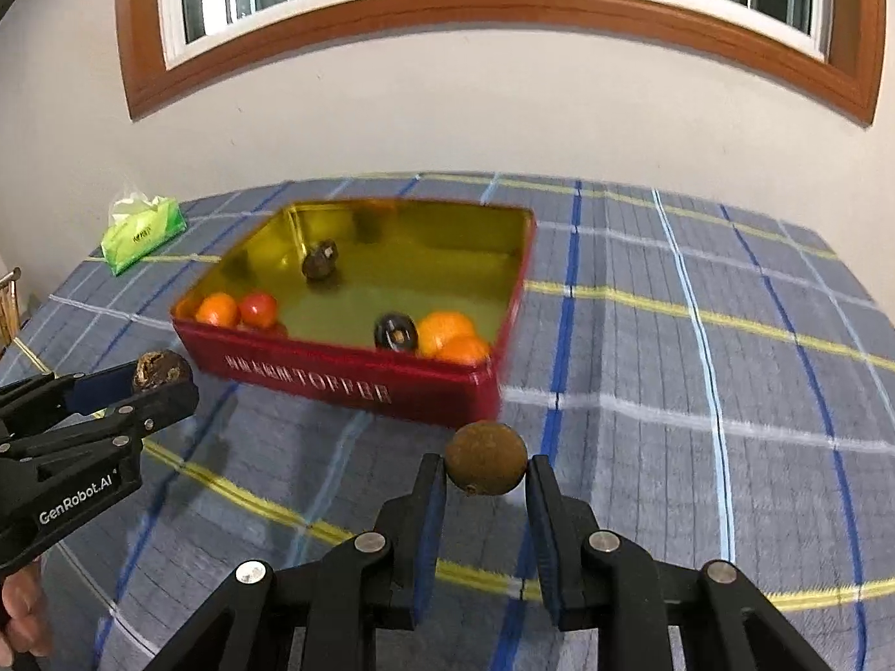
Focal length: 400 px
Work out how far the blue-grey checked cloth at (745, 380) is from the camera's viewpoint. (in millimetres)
233
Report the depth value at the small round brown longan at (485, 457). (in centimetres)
11.2
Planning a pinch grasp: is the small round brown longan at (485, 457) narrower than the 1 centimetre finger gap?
Nope.
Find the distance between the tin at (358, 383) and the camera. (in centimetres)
20.1
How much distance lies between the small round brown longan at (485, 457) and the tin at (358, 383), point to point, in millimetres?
112
